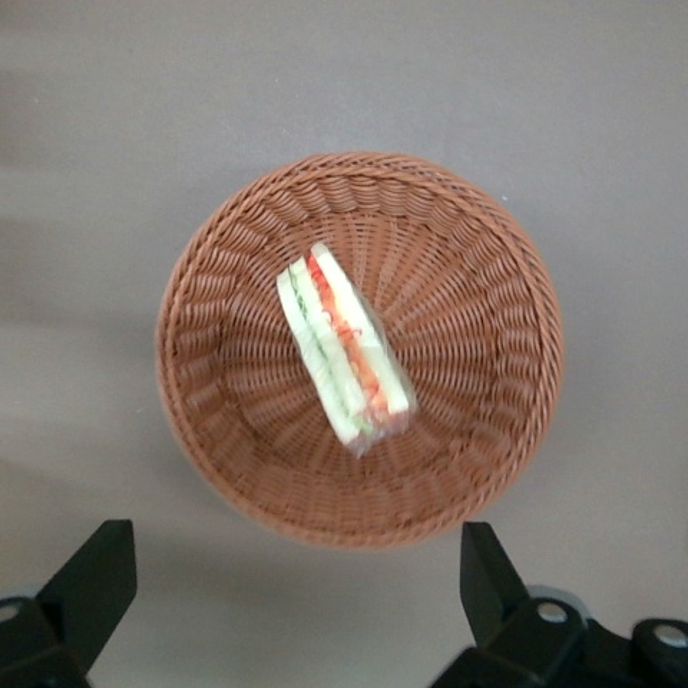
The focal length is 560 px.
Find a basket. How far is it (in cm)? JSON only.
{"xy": [225, 473], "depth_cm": 42.7}
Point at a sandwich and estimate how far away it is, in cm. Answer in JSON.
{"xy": [343, 350], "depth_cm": 35.2}
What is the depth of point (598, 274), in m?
0.439
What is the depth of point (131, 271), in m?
0.446
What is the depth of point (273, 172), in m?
0.375
